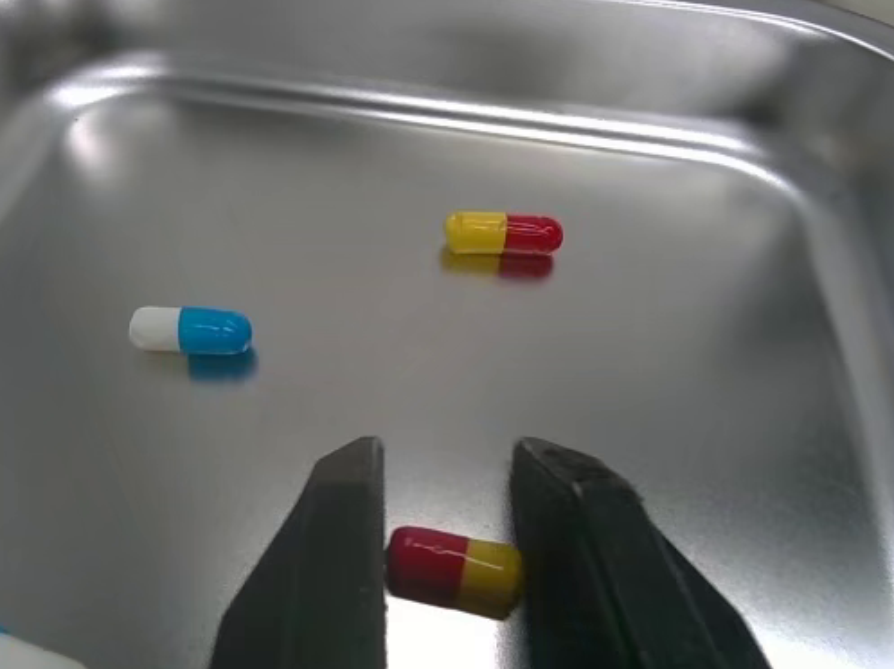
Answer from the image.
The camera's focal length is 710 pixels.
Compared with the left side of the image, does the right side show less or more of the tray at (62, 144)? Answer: less
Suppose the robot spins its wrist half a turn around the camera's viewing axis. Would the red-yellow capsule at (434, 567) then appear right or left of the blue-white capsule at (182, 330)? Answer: left
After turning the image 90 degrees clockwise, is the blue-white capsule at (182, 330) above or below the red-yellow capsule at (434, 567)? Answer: above
